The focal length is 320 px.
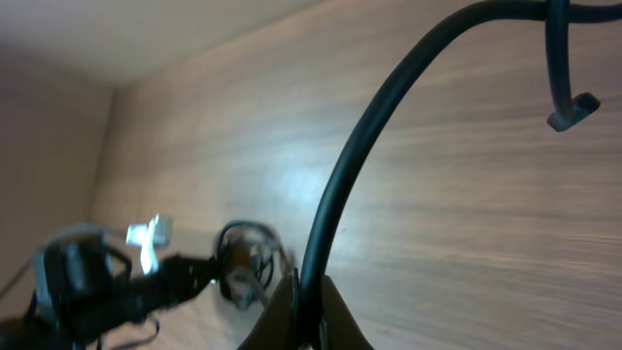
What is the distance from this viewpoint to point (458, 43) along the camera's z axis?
0.368 meters

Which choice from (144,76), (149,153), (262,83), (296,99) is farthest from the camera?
(144,76)

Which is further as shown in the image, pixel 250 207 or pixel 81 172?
pixel 81 172

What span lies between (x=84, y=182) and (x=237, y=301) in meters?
0.629

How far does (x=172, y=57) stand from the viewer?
0.727m

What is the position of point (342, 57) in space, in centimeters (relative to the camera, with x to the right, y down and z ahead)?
(5.1, -17.0, 46.0)

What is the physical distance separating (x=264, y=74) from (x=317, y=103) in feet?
0.451

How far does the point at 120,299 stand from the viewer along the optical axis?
1.234 ft

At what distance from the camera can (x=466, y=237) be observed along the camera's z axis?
12.81 inches

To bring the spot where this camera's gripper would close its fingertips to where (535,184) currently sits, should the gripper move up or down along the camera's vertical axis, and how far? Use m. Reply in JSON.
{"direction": "up", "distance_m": 0.025}

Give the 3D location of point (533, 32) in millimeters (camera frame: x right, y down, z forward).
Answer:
(236, -148, 327)

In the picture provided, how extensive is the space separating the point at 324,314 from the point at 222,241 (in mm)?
486

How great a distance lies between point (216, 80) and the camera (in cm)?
62.7

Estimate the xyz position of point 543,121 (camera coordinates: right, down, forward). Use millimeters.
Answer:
(232, -52, 307)

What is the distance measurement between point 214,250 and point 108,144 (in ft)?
1.785

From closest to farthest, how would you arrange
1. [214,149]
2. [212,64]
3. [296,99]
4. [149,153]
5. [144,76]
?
[296,99] < [214,149] < [212,64] < [149,153] < [144,76]

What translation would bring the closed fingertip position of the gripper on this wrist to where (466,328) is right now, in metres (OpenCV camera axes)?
(0.157, 0.118, 0.216)

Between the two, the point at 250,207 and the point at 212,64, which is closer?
the point at 250,207

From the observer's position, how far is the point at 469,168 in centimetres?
33.6

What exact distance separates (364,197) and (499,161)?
0.500 ft

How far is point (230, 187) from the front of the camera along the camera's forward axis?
54.4 cm

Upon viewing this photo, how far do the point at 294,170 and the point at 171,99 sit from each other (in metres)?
0.410

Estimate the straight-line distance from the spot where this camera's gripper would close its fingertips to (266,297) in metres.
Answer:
0.391

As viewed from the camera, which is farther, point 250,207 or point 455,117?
point 250,207

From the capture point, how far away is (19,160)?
2.387 feet

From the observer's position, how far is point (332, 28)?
0.481 m

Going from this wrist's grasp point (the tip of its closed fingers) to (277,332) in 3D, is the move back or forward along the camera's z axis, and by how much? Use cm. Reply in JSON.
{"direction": "back", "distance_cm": 3.5}
